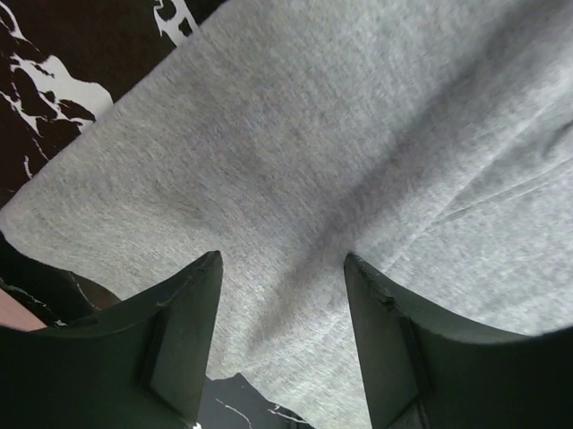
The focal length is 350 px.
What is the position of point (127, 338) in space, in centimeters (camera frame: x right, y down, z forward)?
(-2.9, 2.2, 6.3)

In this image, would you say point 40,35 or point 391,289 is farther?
point 40,35

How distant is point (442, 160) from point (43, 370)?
5.16 inches

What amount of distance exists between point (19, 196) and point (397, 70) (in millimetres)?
164

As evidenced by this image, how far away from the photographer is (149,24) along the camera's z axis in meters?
0.121

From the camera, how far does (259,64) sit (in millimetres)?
123

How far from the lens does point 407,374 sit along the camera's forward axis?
0.247ft

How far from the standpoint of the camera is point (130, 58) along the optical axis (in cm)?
12.7

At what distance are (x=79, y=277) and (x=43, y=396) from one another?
0.167m

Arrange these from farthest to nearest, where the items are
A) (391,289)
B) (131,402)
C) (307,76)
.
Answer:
(307,76)
(391,289)
(131,402)

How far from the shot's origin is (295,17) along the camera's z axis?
114 millimetres

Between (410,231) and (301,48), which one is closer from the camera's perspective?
(301,48)

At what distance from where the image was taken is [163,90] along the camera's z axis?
13.1cm

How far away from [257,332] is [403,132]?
0.415ft

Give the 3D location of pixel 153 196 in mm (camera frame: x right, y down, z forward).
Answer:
(-59, -9, 152)

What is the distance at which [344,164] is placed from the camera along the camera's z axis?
141mm

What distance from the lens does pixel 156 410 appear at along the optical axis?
78 mm
